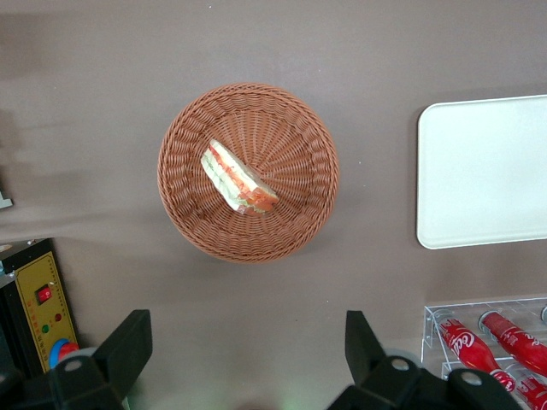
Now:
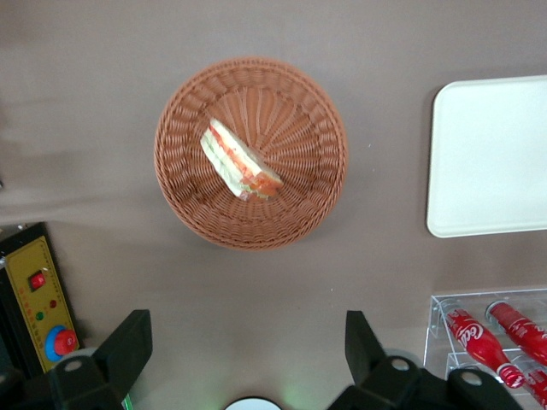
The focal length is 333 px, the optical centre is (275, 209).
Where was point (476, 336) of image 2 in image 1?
[468, 344]
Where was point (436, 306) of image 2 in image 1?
[429, 316]
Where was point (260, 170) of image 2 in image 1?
[256, 186]
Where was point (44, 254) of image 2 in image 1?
[50, 269]
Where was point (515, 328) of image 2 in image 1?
[506, 336]
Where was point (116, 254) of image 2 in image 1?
[120, 268]
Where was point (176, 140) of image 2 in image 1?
[178, 159]
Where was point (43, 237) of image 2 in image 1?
[50, 253]
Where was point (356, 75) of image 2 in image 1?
[345, 98]
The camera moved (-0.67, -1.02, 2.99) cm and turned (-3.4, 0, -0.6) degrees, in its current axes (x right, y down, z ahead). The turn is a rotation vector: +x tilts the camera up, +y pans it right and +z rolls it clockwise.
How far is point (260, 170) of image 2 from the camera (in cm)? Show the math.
Match in image 1: (256, 186)
Lens distortion: small
With the camera's turn undone = (256, 186) rotated by (3.4, 0, 0.6) degrees = (256, 166)
Shift in x = 256 − 260 = -4 px, too small to triangulate
Depth ≈ 43.7 cm
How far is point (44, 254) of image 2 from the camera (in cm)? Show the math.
Match in image 1: (50, 269)
Lens distortion: small
With the camera's turn undone = (50, 269) rotated by (3.4, 0, 0.6) degrees = (51, 246)
Shift in y = 246 − 254 = -8 px, too small to triangulate
Depth ≈ 56.6 cm
